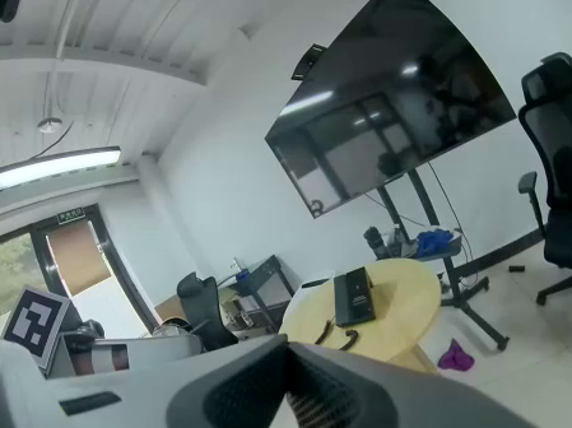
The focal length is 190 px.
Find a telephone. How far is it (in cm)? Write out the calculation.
Pixel: (354, 293)
Opposite edges: (334, 300), (371, 295)
Span in the image = sqrt((371 - 334)^2 + (300 - 295)^2) = 37 px
Physical span: about 11.1 cm
Distance from the camera = focal length * physical span / span in the image = 190 * 11.1 / 37 = 57.0 cm
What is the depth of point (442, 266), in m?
1.20
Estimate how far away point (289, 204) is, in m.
1.56
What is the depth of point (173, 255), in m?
2.23
